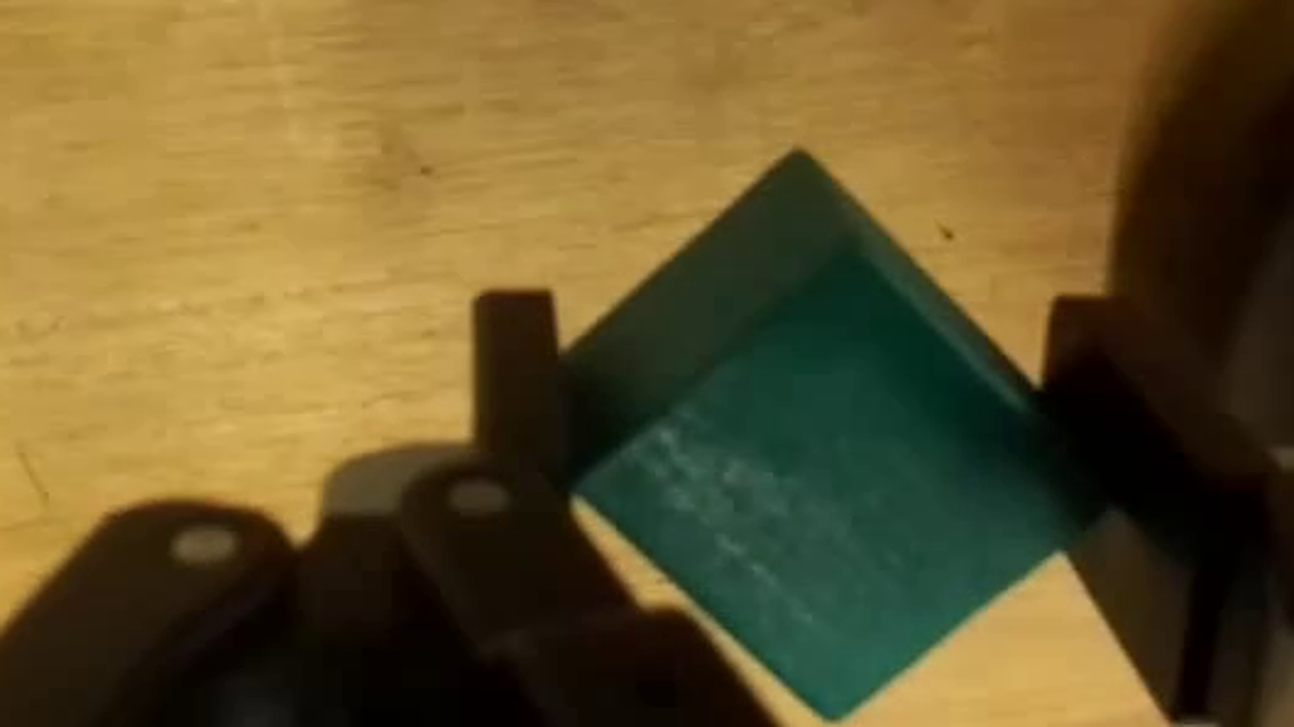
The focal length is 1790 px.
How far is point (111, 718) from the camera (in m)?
0.100
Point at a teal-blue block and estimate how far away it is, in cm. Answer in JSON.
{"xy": [823, 461], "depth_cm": 14.7}
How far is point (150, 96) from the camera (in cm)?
27.1
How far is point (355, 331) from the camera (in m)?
0.293
